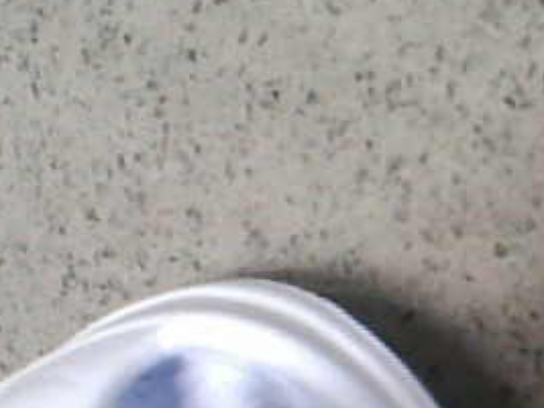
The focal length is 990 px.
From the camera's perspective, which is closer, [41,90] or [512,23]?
[512,23]

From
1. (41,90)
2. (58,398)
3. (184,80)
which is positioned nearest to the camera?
(58,398)

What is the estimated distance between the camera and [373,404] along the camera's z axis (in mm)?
124

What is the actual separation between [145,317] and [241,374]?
0.068ft

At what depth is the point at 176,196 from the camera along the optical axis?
0.188 metres

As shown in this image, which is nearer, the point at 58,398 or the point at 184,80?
the point at 58,398

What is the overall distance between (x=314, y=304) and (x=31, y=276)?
3.50 inches

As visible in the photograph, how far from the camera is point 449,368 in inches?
5.76

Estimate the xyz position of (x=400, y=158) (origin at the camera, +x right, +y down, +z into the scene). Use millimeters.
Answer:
(20, -7, 158)

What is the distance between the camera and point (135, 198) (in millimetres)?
195

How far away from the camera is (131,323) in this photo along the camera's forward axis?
155mm

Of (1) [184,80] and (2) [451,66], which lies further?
(1) [184,80]

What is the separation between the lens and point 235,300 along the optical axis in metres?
0.146

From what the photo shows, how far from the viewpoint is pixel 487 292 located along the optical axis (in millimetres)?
144

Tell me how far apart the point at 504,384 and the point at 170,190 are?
0.251 ft

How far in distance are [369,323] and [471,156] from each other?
31mm

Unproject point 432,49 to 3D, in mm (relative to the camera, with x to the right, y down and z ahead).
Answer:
(26, -25, 158)

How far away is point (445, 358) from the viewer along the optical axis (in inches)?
5.79

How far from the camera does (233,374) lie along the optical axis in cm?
14.3

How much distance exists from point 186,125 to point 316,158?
0.032 metres

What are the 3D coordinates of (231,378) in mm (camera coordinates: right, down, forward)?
(-6, 25, 143)

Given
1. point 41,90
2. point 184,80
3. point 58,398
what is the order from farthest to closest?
point 41,90, point 184,80, point 58,398
